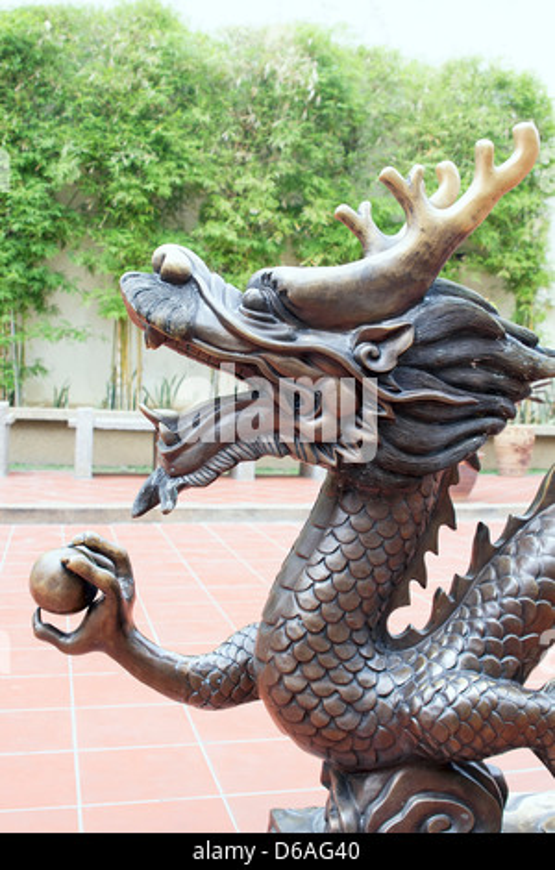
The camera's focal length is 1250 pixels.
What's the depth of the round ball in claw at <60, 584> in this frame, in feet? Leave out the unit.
6.4
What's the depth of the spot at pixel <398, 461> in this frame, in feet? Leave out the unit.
6.2
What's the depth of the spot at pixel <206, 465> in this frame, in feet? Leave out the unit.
6.2
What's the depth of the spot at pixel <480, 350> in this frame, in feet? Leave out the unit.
6.2
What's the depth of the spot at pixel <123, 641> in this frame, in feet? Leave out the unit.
6.7
